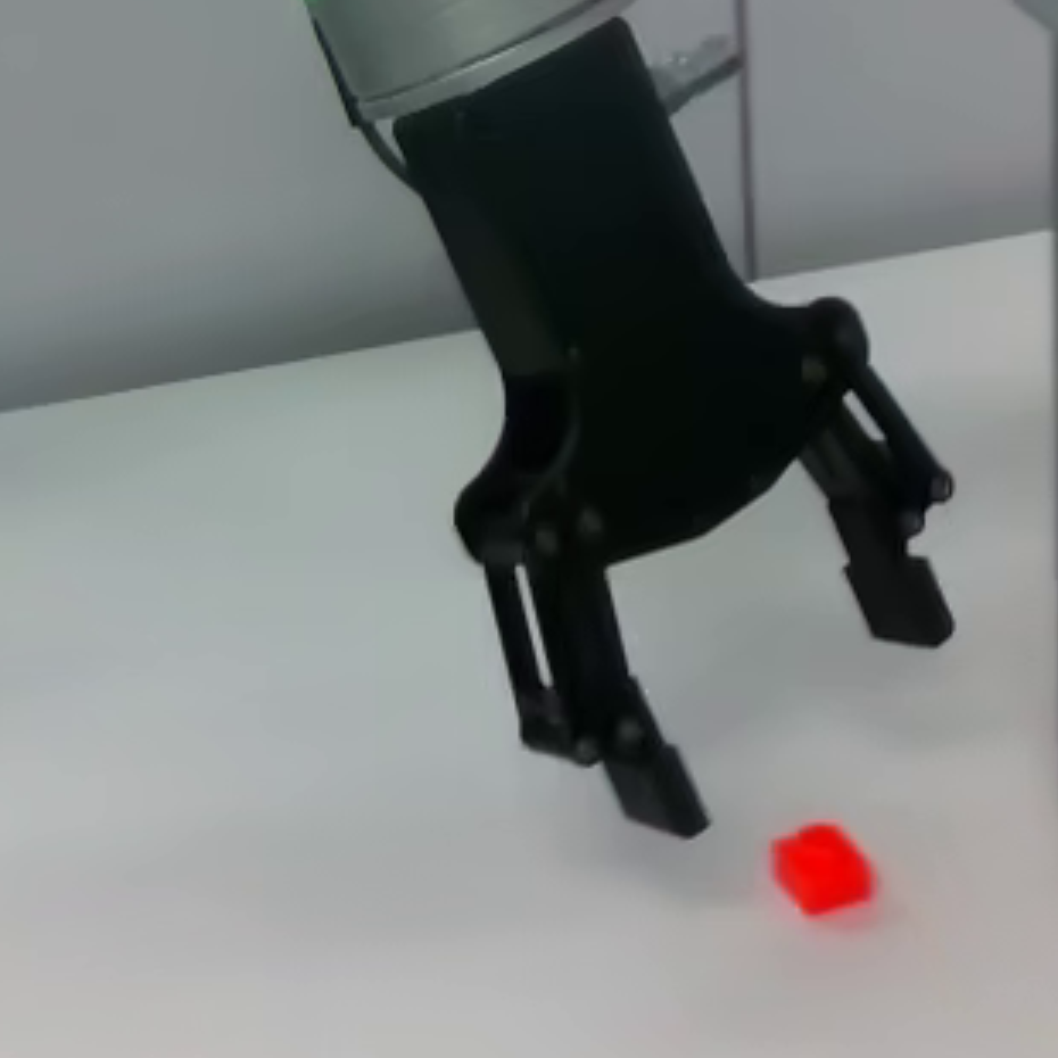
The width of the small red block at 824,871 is 1.8cm.
